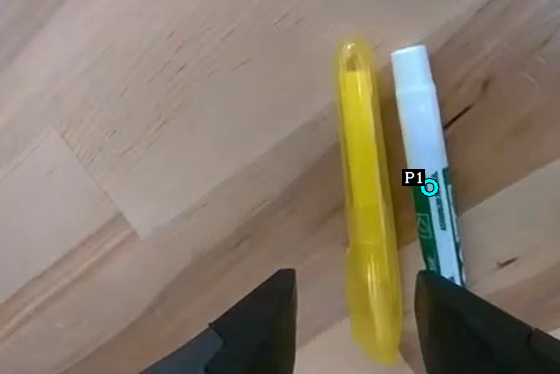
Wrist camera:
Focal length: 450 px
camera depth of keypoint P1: 11 centimeters
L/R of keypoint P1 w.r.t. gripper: Right
